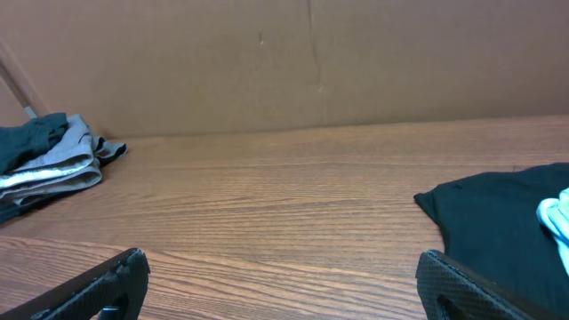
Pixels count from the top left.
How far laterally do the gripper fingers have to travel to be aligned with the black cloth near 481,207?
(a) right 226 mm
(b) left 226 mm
(a)
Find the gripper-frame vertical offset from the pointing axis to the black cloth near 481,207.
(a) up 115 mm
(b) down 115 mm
(b)
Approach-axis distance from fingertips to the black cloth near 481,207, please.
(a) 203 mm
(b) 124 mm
(a)
